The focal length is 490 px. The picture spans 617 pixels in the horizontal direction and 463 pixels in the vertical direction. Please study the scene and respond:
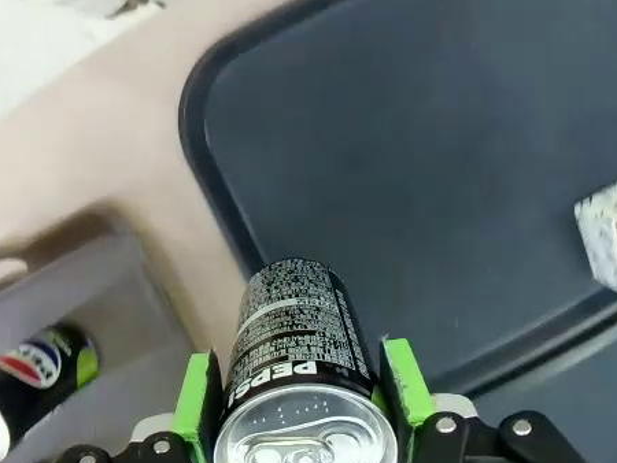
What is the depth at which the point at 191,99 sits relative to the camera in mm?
290

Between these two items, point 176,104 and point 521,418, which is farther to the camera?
point 176,104

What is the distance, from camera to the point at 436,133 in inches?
11.45

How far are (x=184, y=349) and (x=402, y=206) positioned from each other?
6.81 inches

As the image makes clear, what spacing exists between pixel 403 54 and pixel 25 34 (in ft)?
0.870

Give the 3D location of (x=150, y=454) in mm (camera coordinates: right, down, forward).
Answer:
(-33, 48, 94)

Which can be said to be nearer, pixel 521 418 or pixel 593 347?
pixel 521 418

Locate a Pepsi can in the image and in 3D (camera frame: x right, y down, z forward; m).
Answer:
(291, 325), at (-0.005, 0.028, 0.143)

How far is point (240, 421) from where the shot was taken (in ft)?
0.370

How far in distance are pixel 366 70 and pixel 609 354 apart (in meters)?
0.260

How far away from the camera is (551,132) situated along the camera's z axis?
0.937 feet

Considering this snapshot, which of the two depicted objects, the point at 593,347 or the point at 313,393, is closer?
the point at 313,393

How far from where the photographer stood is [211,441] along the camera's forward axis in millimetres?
114

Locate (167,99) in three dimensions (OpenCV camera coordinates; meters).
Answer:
(-0.089, -0.085, 0.299)

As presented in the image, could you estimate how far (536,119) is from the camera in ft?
0.935

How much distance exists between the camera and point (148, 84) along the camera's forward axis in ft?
0.979

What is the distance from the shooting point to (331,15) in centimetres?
28.3

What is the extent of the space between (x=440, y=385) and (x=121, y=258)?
233mm
